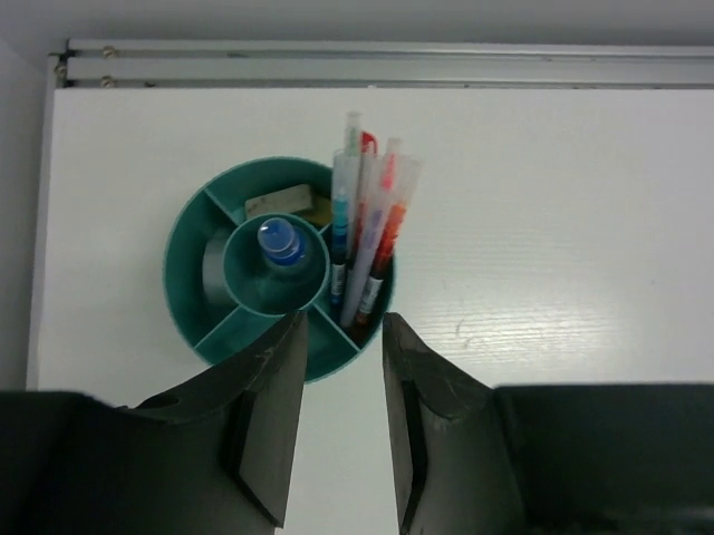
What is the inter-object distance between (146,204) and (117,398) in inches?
6.41

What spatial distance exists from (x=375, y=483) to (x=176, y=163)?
317 millimetres

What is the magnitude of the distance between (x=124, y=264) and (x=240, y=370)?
0.324 m

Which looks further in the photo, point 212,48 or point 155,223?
point 212,48

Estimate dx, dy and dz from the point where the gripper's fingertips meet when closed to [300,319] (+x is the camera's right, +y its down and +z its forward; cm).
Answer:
(-1.3, -0.2, -0.9)

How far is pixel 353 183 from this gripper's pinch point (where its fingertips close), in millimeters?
119

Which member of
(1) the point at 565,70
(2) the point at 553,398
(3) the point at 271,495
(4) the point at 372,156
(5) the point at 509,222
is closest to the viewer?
(2) the point at 553,398

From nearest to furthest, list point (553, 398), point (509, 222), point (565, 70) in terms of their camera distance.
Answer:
point (553, 398), point (509, 222), point (565, 70)

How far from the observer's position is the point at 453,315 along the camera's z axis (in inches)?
14.58

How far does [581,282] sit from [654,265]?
0.069 metres

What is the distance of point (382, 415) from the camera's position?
0.359m

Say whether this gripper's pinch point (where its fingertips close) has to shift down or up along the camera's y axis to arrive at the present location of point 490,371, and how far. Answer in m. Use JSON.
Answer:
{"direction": "down", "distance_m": 0.067}

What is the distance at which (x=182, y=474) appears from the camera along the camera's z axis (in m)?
0.056

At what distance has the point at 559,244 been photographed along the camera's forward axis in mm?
381

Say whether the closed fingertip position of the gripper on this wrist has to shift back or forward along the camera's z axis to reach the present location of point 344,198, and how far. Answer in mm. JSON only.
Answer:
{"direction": "forward", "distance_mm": 104}

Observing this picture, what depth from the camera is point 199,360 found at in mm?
357

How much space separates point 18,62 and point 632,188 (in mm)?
604

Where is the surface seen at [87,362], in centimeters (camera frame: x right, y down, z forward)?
(-22.4, 7.4, 35.4)

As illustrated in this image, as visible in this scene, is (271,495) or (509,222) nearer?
(271,495)

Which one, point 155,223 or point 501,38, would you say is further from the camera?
point 501,38

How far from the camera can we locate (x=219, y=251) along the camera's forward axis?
12.13 inches

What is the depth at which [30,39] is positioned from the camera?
16.32 inches

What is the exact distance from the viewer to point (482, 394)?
3.01 inches

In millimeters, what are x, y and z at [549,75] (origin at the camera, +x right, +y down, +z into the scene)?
(181, -189, 412)

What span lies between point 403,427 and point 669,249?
0.404 m

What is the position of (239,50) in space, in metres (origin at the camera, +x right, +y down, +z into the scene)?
(-0.114, -0.210, 0.407)

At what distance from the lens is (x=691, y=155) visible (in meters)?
0.395
